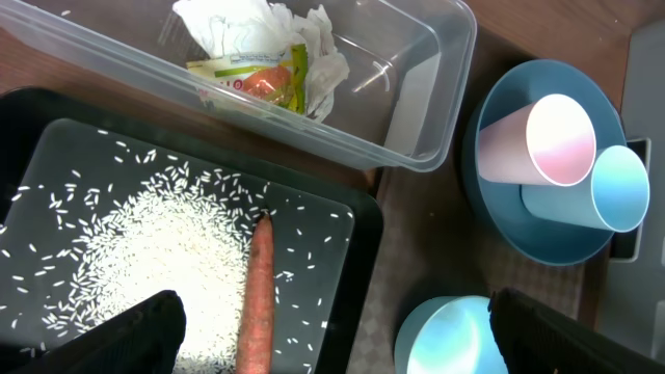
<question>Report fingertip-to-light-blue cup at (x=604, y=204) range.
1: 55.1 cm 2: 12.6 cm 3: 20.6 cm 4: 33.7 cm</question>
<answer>4: 33.7 cm</answer>
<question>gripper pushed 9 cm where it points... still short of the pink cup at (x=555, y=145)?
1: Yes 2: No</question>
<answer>1: Yes</answer>
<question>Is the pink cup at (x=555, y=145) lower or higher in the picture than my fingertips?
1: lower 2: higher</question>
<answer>2: higher</answer>
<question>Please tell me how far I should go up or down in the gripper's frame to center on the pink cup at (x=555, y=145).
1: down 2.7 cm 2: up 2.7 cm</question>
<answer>1: down 2.7 cm</answer>
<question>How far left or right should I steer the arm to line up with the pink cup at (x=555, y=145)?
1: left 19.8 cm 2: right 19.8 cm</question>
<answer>2: right 19.8 cm</answer>
